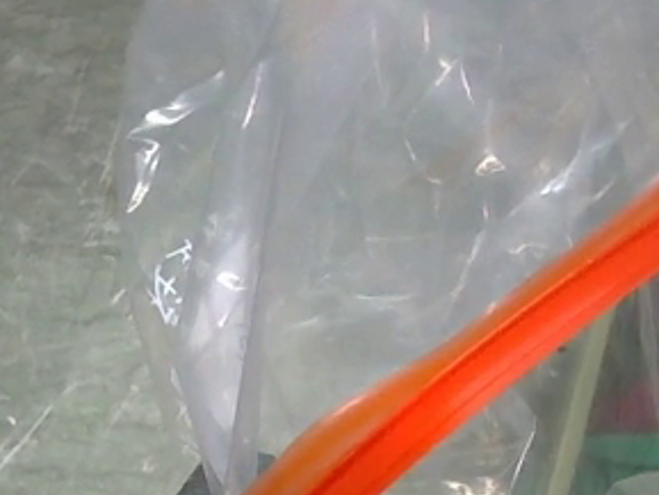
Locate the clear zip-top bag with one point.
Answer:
[445, 87]

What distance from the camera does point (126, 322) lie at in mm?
371

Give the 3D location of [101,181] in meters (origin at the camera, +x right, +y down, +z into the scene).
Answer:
(-0.101, -0.029, 0.398)

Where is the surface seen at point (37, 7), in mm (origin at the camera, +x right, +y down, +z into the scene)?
(-140, -114, 438)

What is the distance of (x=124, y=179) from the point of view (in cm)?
39.3

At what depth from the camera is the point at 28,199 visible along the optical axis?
0.396 m

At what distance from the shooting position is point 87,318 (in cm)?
37.2

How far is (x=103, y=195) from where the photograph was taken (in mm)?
395

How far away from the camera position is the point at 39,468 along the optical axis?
34.6 centimetres

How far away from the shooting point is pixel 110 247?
38.5 cm

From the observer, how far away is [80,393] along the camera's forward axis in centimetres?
35.8
